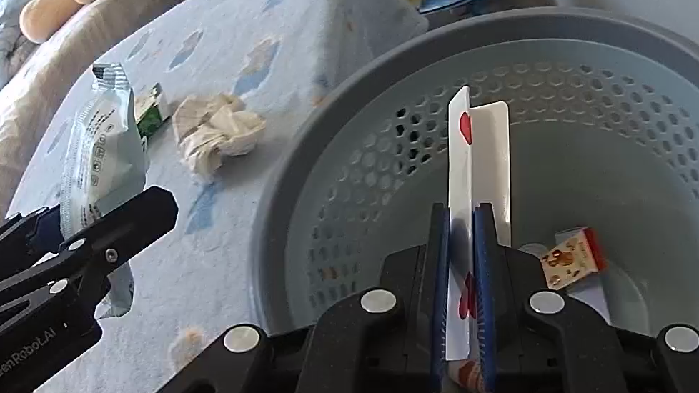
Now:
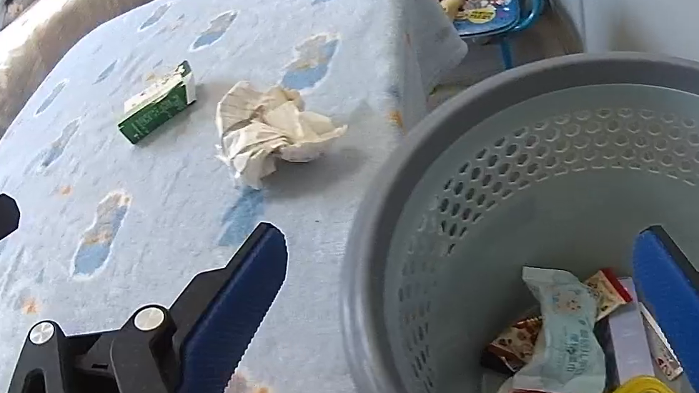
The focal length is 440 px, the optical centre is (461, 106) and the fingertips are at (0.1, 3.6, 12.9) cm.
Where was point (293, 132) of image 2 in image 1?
[231, 130]
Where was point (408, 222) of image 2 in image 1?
[313, 193]
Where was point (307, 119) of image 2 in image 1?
[240, 118]
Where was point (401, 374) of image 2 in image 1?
[299, 325]
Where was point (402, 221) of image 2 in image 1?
[306, 193]
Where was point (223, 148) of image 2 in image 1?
[181, 153]
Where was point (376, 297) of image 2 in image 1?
[272, 257]
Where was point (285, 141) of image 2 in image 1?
[222, 139]
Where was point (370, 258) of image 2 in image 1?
[268, 226]
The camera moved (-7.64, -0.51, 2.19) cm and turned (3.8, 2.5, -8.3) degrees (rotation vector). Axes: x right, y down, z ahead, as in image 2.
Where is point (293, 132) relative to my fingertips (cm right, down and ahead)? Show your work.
In image 1: (231, 130)
Lens distortion: too large to triangulate
Depth by eye ≈ 25.3 cm
Right of the camera ≈ -10.2 cm
Down from the camera ≈ 1.5 cm
Offset = (right, down, depth) - fingertips = (-10.2, 1.5, 25.3) - (0.1, 3.6, 12.9) = (-10.3, -2.1, 12.4) cm
Is that point where the fingertips would close? no
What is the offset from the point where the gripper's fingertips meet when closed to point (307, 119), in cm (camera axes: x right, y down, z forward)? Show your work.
In image 1: (240, 118)
Lens distortion: too large to triangulate
Depth by eye ≈ 25.2 cm
Right of the camera ≈ -9.2 cm
Down from the camera ≈ 0.8 cm
Offset = (right, down, depth) - fingertips = (-9.2, 0.8, 25.2) - (0.1, 3.6, 12.9) = (-9.3, -2.8, 12.3) cm
Is that point where the fingertips would close? no
